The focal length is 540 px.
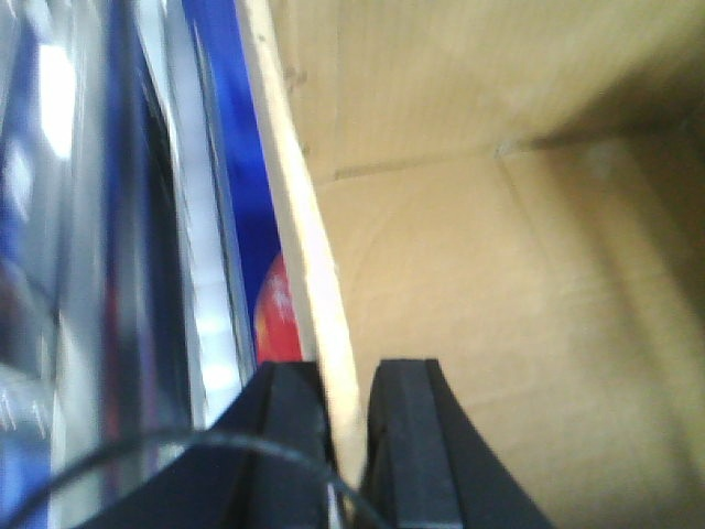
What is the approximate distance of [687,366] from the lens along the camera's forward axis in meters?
0.31

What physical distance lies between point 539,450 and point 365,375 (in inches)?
3.85

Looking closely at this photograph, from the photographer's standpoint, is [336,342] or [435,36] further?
[435,36]

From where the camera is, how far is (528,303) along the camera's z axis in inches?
12.37

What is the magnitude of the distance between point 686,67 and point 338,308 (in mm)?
332

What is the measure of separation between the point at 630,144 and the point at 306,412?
366 millimetres

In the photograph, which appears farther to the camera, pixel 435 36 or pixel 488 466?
pixel 435 36

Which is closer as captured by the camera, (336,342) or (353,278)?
(336,342)

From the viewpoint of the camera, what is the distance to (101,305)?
0.35m

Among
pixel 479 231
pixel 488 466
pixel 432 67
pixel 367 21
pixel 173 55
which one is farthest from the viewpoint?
pixel 173 55

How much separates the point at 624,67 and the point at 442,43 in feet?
0.41

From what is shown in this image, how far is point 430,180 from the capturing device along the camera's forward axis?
0.35m

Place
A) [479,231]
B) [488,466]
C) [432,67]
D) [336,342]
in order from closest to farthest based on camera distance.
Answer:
[488,466] → [336,342] → [432,67] → [479,231]

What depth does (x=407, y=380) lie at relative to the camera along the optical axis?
97 millimetres

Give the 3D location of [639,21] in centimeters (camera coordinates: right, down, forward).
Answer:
(15.8, -11.5, 28.7)

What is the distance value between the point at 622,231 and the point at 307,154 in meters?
0.21

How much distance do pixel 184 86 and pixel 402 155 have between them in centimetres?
24.5

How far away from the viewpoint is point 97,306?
345 mm

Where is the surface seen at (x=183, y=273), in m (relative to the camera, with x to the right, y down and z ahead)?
(-0.111, 0.024, 0.387)

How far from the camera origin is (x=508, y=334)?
30.5 centimetres

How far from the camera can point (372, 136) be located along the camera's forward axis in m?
0.32

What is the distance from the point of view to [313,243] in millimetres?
108

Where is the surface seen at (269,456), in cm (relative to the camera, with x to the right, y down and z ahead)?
(-1.0, 3.2, 7.9)
